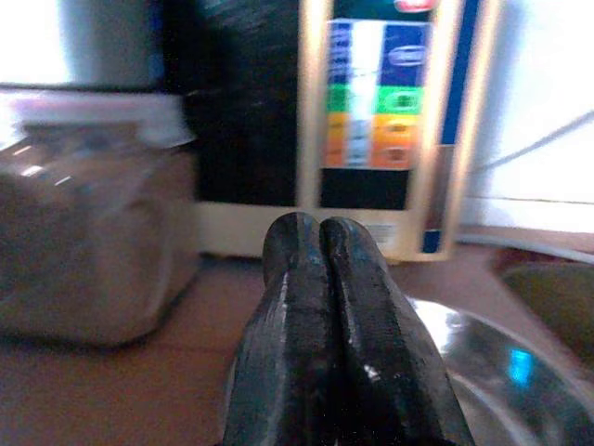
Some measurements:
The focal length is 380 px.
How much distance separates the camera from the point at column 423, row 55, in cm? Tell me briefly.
Around 25.1 centimeters.

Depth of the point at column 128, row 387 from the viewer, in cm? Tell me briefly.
That's 19.9 centimeters.

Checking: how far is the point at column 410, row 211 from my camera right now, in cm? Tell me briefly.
Around 28.9 centimeters.

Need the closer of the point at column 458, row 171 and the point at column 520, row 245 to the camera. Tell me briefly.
The point at column 458, row 171 is the nearer one.

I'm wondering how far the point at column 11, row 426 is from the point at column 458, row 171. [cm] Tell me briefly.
It comes to 31.1 centimeters.

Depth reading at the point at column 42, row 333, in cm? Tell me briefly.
Maybe 21.7 centimeters.

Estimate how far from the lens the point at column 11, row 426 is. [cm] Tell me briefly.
I'd say 17.6 centimeters.

